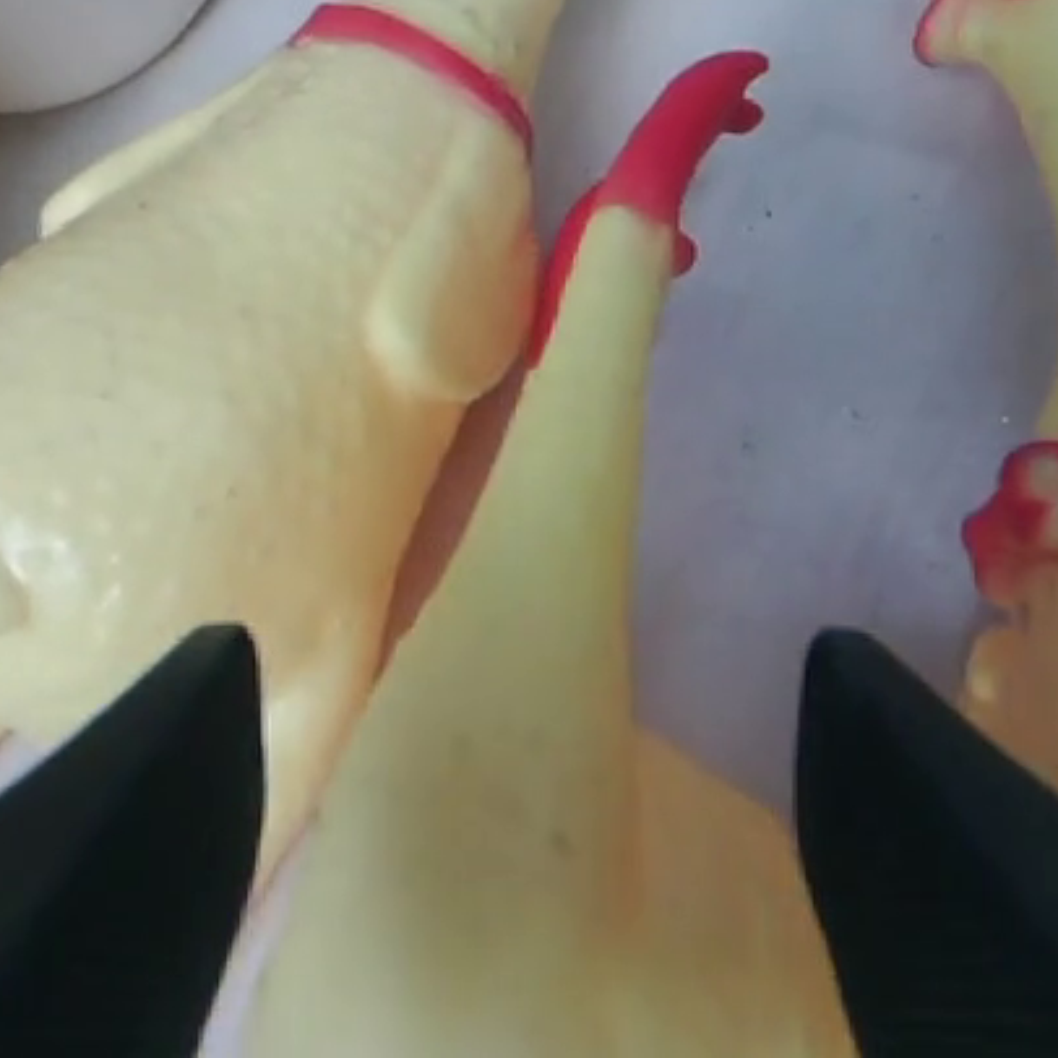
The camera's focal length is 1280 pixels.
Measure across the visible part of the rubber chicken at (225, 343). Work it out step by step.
Real size ≈ 6.9 cm
Edges: (21, 253), (447, 443)
Apparent size = sqrt((447 - 21)^2 + (443 - 253)^2) = 466 px
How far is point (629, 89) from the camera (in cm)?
26.1
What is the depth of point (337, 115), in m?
0.200
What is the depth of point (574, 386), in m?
0.160
